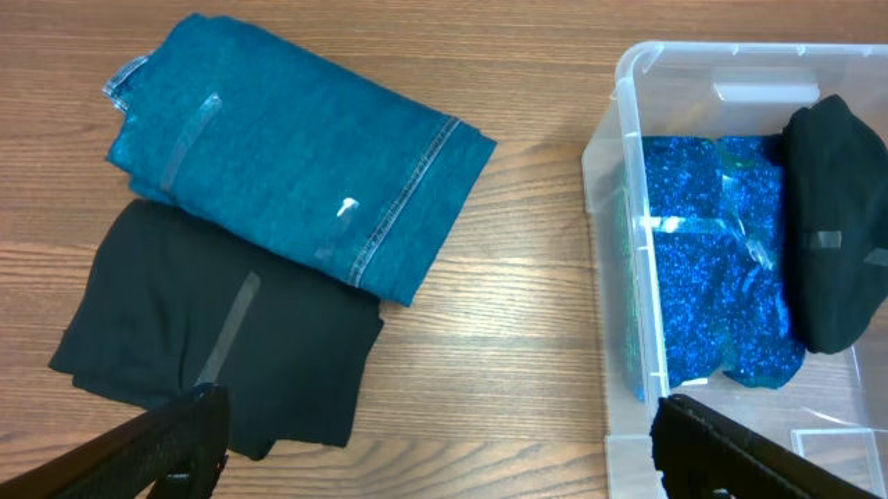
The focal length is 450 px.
Q1. The black cloth @ (174, 268) is the goal: which vertical direction on screen gets the blue denim cloth @ (267, 140) there?
A1. down

Q2. Estimate the width of the blue denim cloth @ (267, 140): is it below 0.09 m?
A2. no

